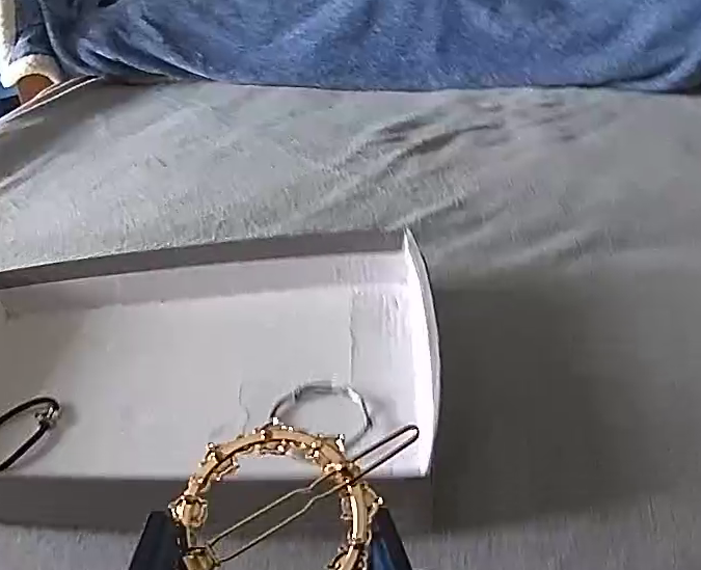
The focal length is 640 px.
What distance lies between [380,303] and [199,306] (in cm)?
11.3

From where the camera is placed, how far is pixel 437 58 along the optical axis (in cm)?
85.4

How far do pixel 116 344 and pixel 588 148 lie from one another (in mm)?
454

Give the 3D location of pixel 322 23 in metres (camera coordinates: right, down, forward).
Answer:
(-0.031, -0.387, 0.889)

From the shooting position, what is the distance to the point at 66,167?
0.693 m

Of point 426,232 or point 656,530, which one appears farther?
point 426,232

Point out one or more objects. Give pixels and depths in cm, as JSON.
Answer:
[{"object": "grey bed", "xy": [688, 423], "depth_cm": 27.0}, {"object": "round gold hair pin", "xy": [277, 526], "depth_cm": 23.5}]

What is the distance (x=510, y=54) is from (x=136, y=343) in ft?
2.210

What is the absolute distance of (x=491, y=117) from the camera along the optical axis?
0.677m

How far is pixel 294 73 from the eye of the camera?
35.87 inches

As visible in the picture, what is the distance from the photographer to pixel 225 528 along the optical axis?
0.769 feet

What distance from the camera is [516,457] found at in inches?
10.48

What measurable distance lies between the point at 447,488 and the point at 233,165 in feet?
1.414

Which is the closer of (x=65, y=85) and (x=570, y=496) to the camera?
(x=570, y=496)

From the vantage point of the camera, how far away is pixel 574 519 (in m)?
0.233

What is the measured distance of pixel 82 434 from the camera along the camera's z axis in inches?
11.82

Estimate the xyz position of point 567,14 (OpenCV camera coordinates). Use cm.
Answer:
(30.7, -38.0, 79.9)

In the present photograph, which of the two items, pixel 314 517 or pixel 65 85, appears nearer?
pixel 314 517
